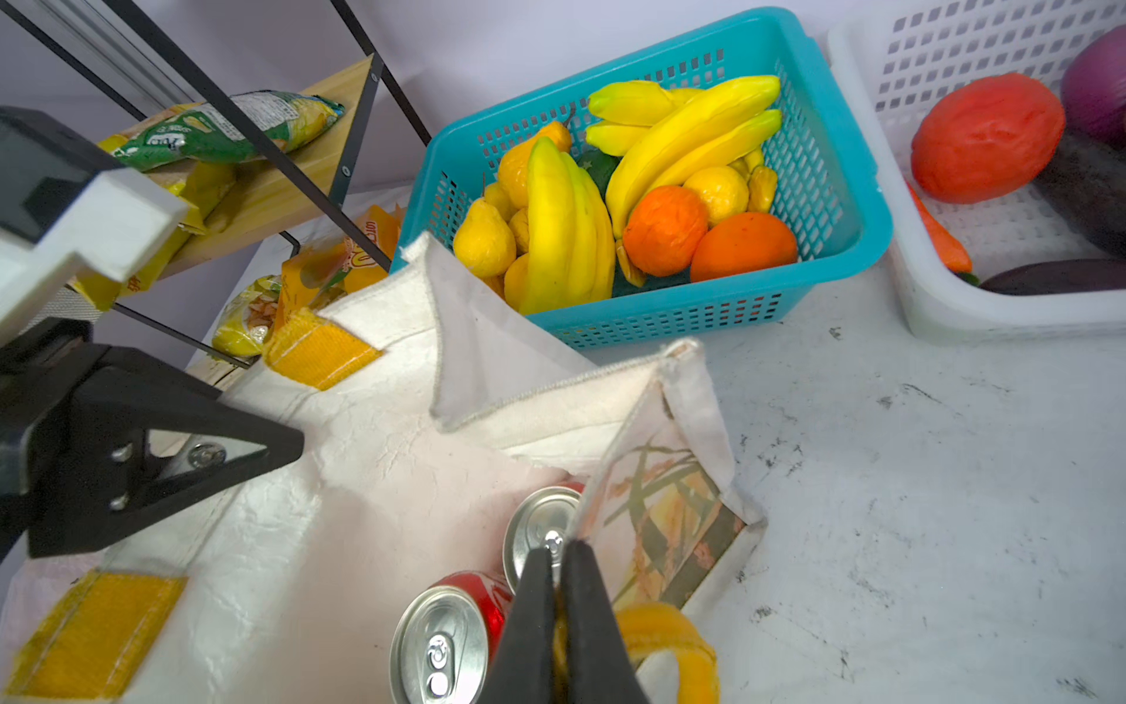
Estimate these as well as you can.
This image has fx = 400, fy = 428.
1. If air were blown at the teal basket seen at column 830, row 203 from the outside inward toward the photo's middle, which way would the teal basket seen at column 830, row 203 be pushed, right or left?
left
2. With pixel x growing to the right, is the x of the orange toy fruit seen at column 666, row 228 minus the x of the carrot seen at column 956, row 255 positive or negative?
negative
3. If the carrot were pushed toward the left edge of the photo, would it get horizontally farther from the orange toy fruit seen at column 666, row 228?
no
